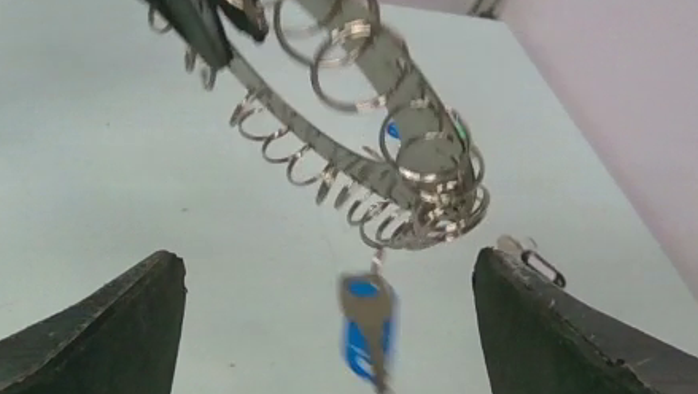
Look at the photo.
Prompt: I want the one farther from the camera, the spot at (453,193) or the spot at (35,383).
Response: spot at (453,193)

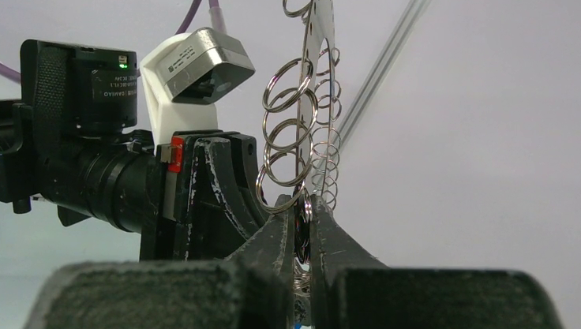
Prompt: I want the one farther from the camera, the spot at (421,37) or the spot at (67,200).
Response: spot at (421,37)

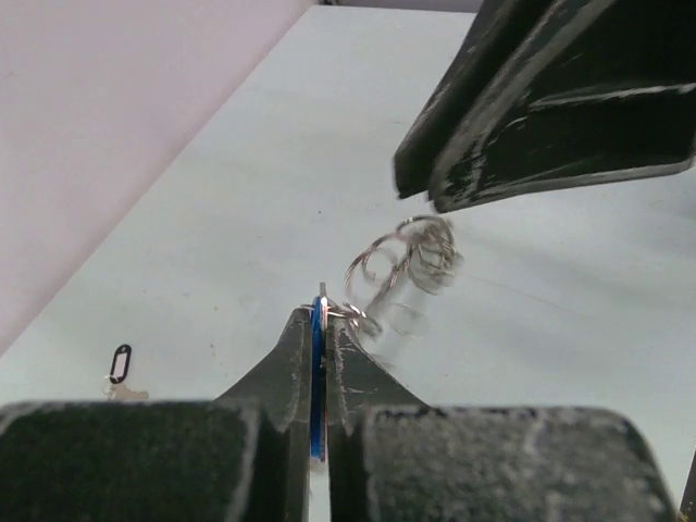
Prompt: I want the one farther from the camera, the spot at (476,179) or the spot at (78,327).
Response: spot at (78,327)

